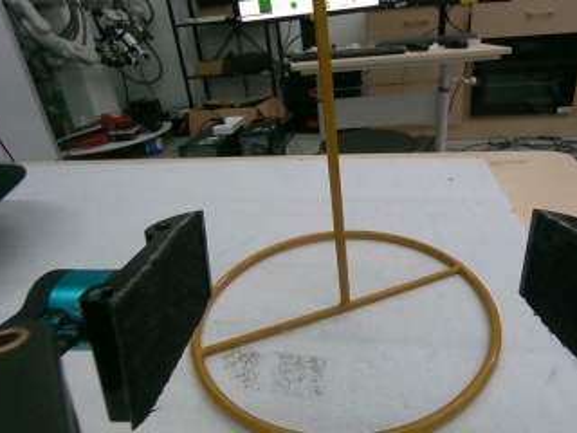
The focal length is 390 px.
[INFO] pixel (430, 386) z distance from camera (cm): 16
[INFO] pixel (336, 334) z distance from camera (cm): 20
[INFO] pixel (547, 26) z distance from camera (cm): 204
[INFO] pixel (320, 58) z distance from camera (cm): 16
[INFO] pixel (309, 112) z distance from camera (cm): 287
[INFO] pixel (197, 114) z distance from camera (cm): 268
